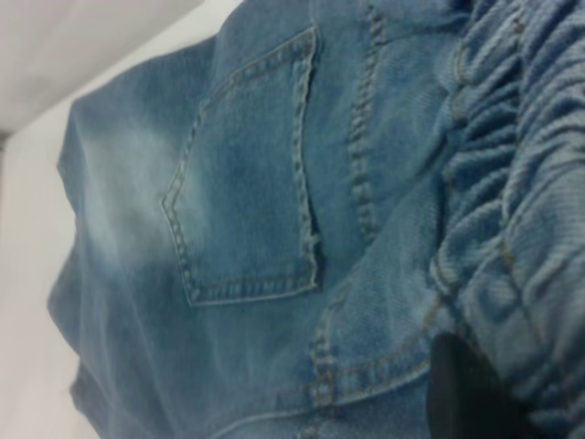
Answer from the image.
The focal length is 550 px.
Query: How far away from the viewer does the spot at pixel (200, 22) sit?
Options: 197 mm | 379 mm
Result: 379 mm
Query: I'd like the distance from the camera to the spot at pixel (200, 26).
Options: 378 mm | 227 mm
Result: 378 mm
